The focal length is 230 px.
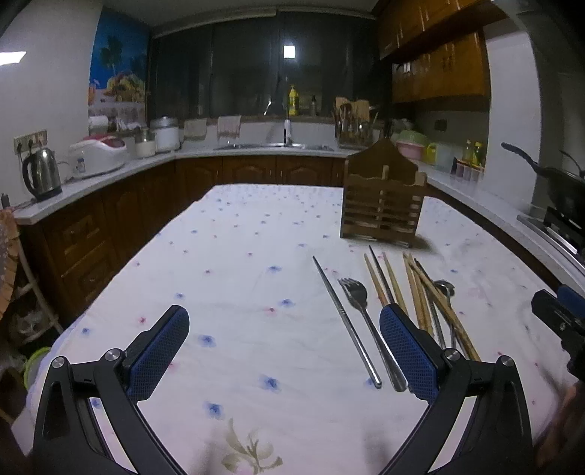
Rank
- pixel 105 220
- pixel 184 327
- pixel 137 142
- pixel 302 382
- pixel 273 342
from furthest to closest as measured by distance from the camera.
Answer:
pixel 137 142
pixel 105 220
pixel 273 342
pixel 302 382
pixel 184 327

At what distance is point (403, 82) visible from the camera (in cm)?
142.5

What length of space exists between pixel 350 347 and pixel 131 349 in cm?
19.2

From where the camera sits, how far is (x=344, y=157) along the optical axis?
137.0 cm

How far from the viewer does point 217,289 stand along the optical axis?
0.272m

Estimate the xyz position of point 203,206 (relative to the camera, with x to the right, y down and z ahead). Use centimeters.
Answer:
(-21.8, -7.7, 53.6)

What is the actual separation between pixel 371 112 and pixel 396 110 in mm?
294

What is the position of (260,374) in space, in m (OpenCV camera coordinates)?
(-0.026, 0.118, 0.173)

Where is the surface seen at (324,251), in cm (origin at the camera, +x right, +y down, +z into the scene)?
(5.2, 2.2, 37.1)

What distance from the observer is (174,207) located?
1463 millimetres

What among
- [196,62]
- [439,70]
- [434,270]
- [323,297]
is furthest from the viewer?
[196,62]

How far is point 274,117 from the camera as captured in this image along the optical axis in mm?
1755

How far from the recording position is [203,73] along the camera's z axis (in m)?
1.710

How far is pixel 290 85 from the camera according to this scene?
1.766 meters

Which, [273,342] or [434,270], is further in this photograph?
[434,270]

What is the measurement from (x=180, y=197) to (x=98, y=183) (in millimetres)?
790

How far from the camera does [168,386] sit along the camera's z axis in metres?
0.146

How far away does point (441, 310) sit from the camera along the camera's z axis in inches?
9.46

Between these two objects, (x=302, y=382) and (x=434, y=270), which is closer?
(x=302, y=382)

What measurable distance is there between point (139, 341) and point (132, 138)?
1.871m

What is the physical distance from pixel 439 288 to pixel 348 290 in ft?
0.469

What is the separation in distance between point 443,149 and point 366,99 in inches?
41.48

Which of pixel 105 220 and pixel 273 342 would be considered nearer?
pixel 273 342
